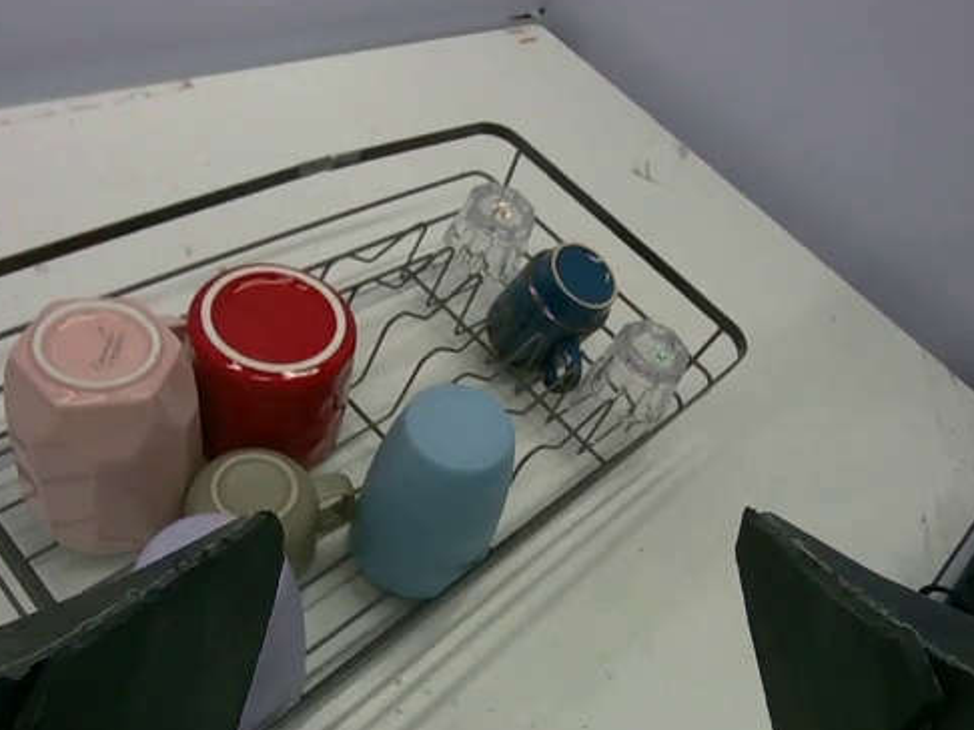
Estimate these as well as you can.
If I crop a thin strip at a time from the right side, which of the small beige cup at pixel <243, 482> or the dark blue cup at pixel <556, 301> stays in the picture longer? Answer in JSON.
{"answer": "the small beige cup"}
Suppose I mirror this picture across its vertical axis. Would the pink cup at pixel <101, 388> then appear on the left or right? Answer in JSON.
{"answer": "right"}
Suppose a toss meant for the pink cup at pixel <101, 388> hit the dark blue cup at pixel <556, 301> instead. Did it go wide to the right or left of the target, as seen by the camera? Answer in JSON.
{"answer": "right"}
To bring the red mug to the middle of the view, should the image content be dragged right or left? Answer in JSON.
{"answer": "right"}
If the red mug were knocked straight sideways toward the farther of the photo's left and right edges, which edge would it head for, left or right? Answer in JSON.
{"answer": "right"}
